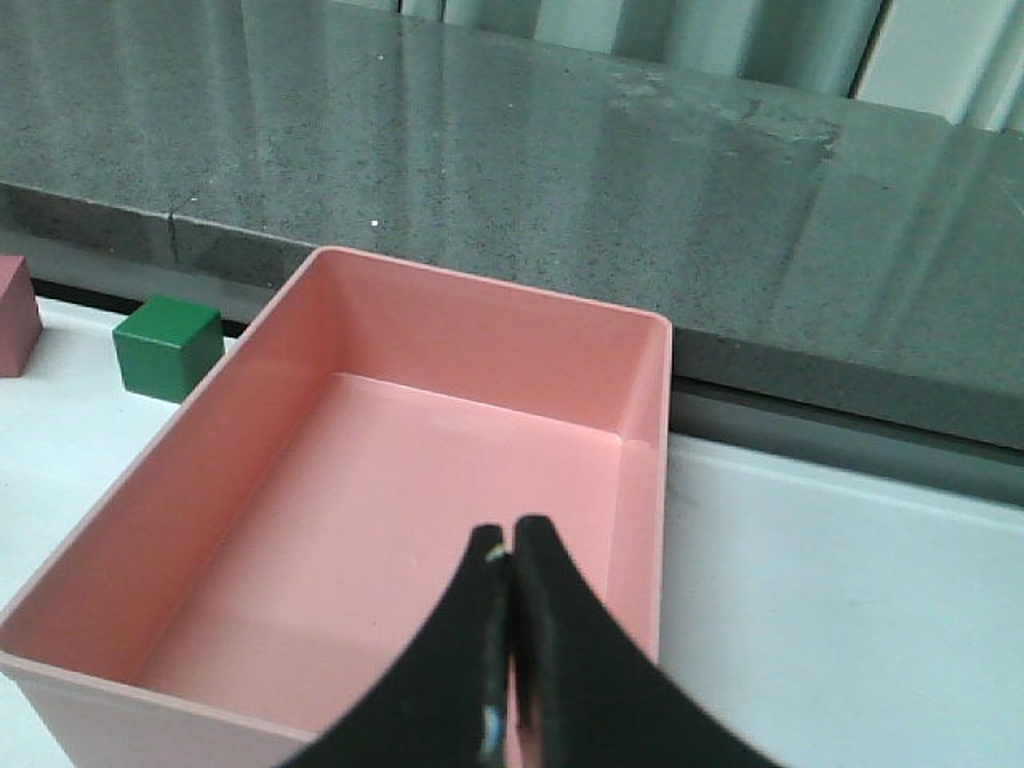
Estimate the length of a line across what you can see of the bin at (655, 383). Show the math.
Actual size ≈ 24.5 cm
Edge pixels: (96, 508), (663, 508)
Apparent size = 663 − 96 = 567 px
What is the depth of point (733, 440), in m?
0.556
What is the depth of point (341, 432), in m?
0.512
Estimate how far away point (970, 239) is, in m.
0.674
